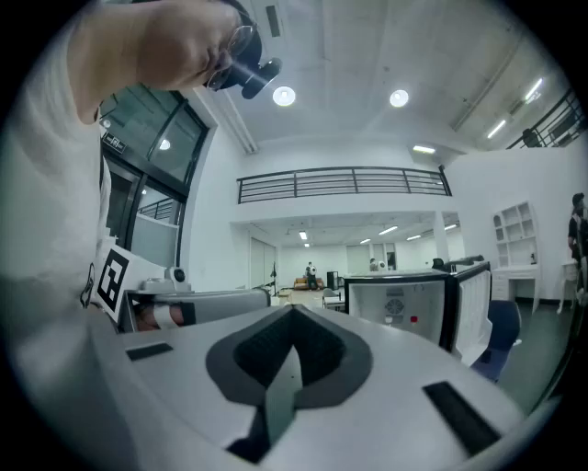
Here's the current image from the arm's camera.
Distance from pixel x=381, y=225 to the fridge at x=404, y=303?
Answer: 450 cm
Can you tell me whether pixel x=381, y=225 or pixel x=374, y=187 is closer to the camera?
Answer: pixel x=374, y=187
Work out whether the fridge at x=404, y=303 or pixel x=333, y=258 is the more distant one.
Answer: pixel x=333, y=258
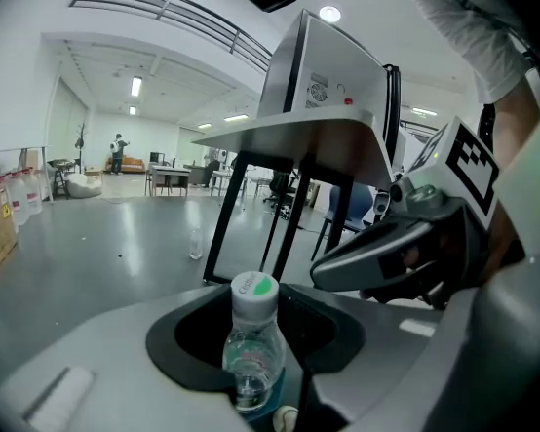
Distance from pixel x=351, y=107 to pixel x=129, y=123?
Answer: 768 cm
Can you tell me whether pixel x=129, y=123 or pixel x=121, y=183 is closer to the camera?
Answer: pixel x=121, y=183
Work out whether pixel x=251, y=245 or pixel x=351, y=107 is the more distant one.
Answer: pixel x=251, y=245
